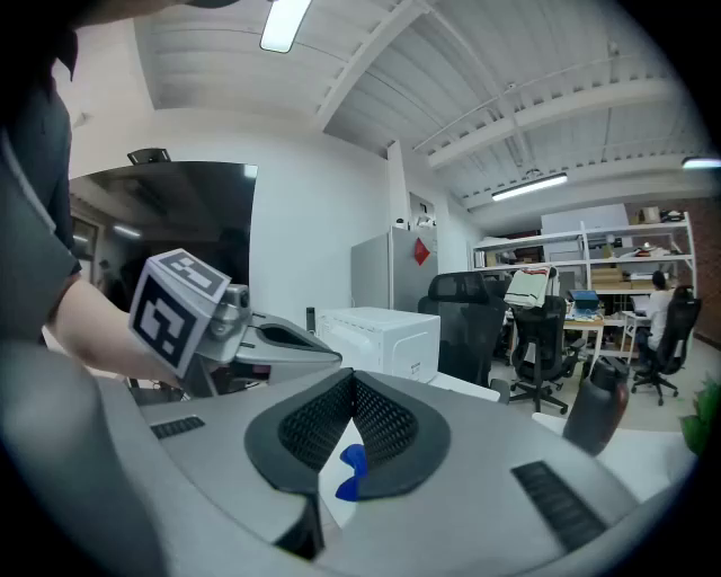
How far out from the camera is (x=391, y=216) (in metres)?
1.81

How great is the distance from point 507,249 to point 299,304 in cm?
378.0

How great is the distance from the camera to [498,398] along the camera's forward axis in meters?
0.40

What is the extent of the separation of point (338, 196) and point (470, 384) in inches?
64.92

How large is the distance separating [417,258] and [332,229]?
29.98 inches

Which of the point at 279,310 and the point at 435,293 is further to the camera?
the point at 279,310

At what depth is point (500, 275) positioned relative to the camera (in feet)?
8.66

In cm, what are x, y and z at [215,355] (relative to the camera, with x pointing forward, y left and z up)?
(10.9, 11.5, -5.6)

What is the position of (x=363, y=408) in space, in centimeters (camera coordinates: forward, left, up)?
(8.9, -0.3, -7.3)

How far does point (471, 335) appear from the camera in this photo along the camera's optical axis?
821 millimetres

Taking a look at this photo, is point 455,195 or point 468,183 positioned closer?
point 468,183

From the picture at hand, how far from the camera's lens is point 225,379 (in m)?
0.12

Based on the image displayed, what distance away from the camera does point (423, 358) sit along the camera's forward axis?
53.5 centimetres

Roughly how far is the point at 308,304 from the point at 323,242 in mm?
531

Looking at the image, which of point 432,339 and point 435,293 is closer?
point 432,339

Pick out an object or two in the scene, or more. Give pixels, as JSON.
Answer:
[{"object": "cloth", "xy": [356, 458]}]

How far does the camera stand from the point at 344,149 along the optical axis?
4.990ft

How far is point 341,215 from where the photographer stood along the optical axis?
1.49 m
